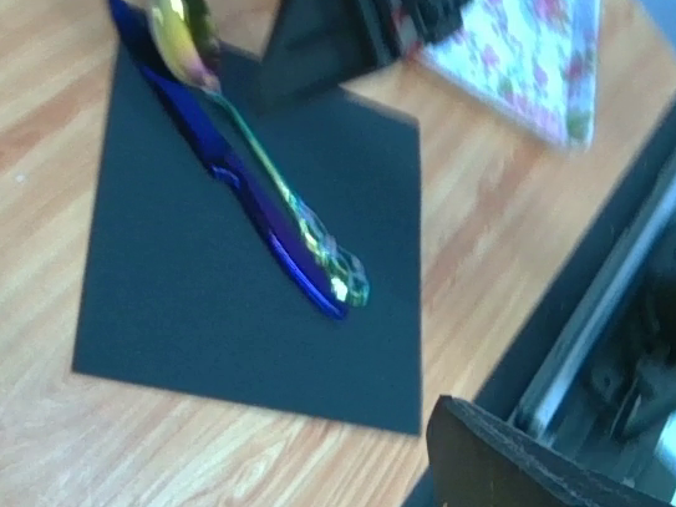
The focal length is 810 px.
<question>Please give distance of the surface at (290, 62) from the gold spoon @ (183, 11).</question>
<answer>0.08 m.</answer>
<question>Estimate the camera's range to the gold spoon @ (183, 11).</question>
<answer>0.41 m.</answer>
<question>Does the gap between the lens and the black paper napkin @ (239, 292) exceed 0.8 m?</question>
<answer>No.</answer>
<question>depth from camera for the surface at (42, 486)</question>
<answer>0.32 m.</answer>
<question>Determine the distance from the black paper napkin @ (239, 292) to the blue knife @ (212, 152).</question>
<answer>0.07 m.</answer>
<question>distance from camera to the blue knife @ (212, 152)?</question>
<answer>0.42 m.</answer>
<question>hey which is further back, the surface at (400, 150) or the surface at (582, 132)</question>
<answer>The surface at (582, 132).</answer>
